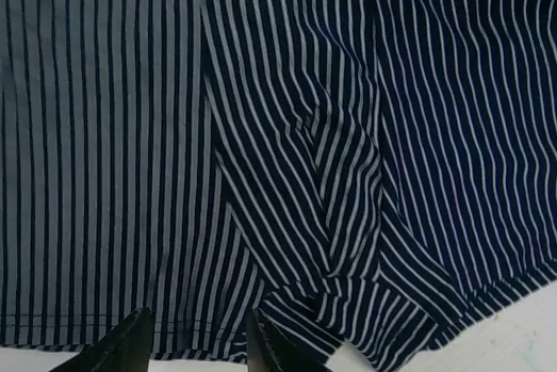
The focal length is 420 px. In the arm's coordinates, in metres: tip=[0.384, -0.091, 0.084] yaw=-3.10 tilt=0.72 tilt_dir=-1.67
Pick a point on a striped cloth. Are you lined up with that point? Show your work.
Striped cloth: pixel (328, 157)
Spot straight below the gripper: (188, 273)
Gap right in the image ≈ 0.076 m
Gap up in the image ≈ 0.062 m
Image right, in the arm's axes = (cos(yaw), sin(yaw)) = (cos(-3.10), sin(-3.10)) = (-0.999, -0.042)
Image up, in the arm's axes = (-sin(yaw), cos(yaw)) = (0.042, -0.999)
Move = gap right × image right + gap up × image up = 0.076 × (-0.999, -0.042) + 0.062 × (0.042, -0.999) = (-0.073, -0.065) m
Target = tip + move = (0.384, -0.091) + (-0.073, -0.065) = (0.311, -0.156) m
Length of the move = √((-0.073)² + (-0.065)²) = 0.098 m
Lined up (within 0.02 m)? 0.098 ≥ 0.02, so no
